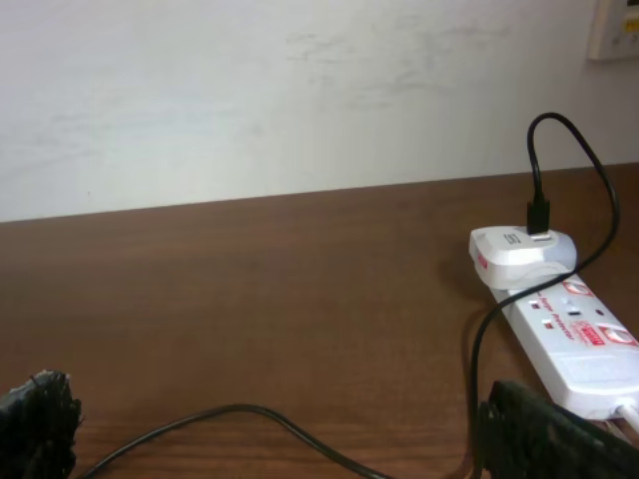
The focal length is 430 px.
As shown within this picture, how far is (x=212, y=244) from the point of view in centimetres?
51.9

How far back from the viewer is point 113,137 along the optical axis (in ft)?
1.893

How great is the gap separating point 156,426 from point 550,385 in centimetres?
26.5

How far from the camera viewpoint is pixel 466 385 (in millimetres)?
308

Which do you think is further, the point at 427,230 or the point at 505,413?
the point at 427,230

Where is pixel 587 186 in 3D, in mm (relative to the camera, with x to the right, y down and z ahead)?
(330, -65, 560)

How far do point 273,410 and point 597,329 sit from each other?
0.746 ft

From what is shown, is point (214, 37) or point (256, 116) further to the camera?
point (256, 116)

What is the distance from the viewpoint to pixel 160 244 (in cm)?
53.0

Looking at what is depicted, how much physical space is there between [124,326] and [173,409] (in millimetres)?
124

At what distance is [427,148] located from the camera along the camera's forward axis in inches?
23.46

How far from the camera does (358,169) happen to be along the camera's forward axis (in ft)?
1.998

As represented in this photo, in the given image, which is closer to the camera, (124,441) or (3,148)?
(124,441)

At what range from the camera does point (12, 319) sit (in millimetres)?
413

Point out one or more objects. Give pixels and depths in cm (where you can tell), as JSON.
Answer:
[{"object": "cable", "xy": [244, 407]}, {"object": "adapter", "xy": [522, 253], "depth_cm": 34.3}]

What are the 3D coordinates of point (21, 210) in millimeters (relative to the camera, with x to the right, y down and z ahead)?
(-461, -44, 629)

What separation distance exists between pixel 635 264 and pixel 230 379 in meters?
0.374

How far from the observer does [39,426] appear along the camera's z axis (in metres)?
0.077
